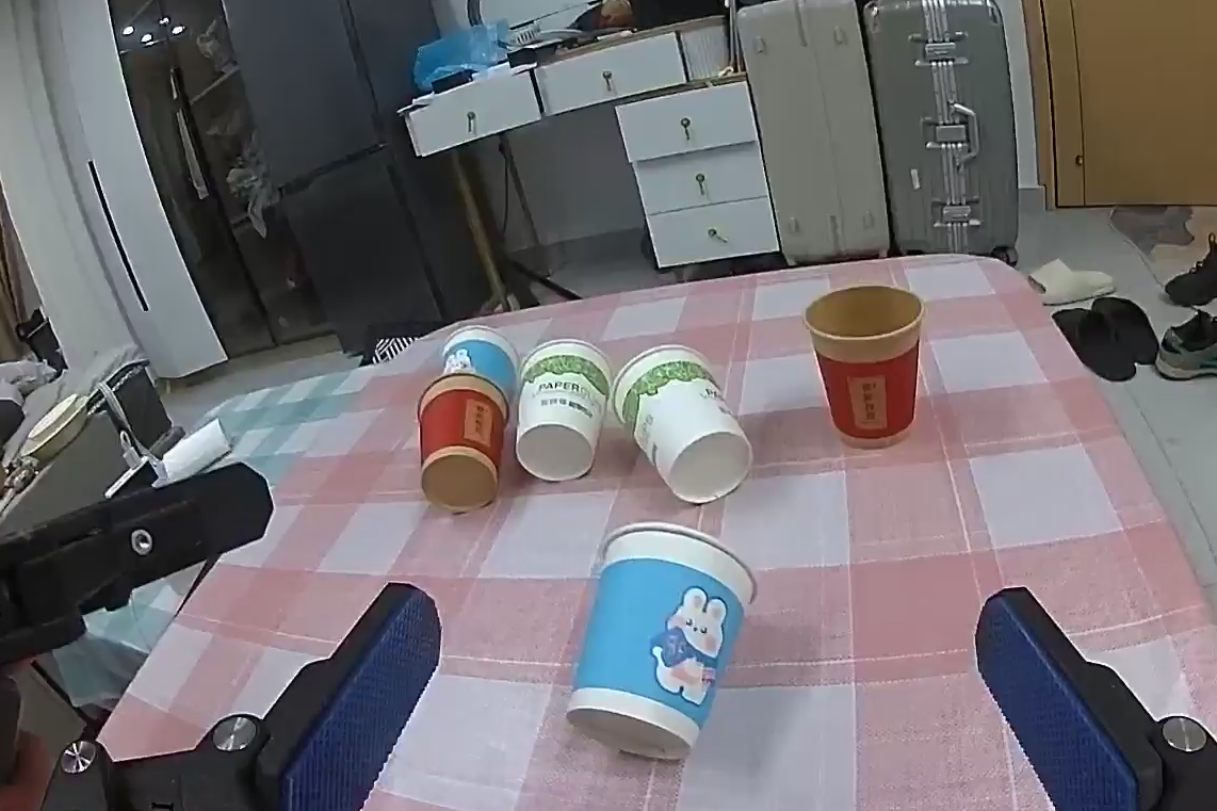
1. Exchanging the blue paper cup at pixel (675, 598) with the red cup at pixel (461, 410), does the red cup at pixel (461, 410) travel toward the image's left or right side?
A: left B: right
B
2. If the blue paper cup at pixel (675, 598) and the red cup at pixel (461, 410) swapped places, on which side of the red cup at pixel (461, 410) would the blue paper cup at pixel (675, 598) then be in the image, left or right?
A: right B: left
B
